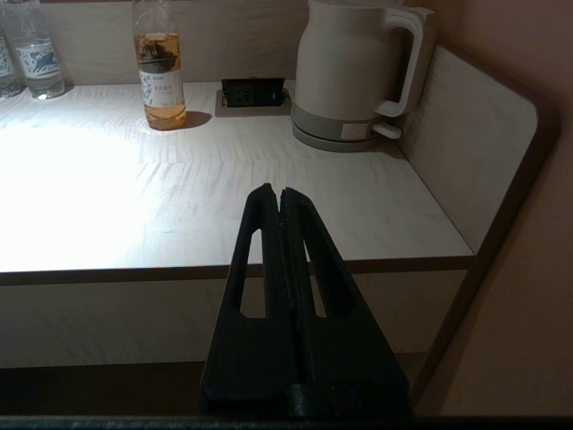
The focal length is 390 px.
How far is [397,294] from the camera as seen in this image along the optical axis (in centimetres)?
44.9

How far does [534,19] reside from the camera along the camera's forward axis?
35.8 centimetres

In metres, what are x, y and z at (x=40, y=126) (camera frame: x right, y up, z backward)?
(-0.404, 0.146, -0.597)

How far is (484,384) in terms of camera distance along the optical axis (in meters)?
0.470

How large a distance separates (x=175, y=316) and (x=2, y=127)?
0.465 meters

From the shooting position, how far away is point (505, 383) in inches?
17.20

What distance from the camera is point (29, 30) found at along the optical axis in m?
0.624

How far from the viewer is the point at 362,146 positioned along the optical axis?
22.28 inches

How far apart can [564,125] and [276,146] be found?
1.109 ft

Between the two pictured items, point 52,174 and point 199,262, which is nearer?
point 199,262

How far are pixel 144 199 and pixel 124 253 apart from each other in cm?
9.2

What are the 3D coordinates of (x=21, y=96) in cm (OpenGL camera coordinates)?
(-51.2, 22.9, -69.6)

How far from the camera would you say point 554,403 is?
37.6 cm

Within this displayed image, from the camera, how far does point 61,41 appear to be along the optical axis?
27.14 inches

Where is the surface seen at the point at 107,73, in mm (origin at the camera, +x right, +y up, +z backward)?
(-360, 283, -741)

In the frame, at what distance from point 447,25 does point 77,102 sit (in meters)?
0.615

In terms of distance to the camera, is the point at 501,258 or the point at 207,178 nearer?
the point at 501,258

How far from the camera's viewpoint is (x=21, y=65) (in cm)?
69.9

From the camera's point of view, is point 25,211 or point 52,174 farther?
point 52,174

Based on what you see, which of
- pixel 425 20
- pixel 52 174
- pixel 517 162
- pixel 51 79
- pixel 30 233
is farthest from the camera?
pixel 51 79

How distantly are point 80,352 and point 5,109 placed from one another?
1.616 ft

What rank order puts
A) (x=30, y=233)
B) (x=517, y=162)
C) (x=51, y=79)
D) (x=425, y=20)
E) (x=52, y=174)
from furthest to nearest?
(x=51, y=79) → (x=52, y=174) → (x=425, y=20) → (x=30, y=233) → (x=517, y=162)

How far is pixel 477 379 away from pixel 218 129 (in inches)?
19.25
